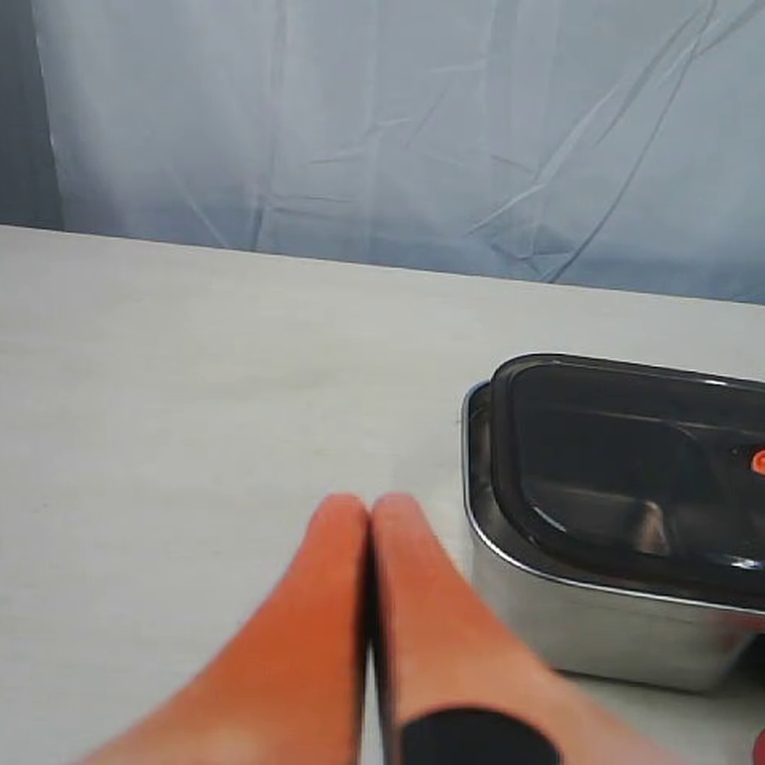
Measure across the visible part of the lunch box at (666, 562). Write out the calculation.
Actual span ≈ 15.4 cm
Edge pixels: (649, 685), (694, 371)
Span in pixels = √((694 − 649)² + (685 − 371)²) = 317 px
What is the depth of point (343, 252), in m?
0.758
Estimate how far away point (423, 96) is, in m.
0.676
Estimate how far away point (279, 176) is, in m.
0.725
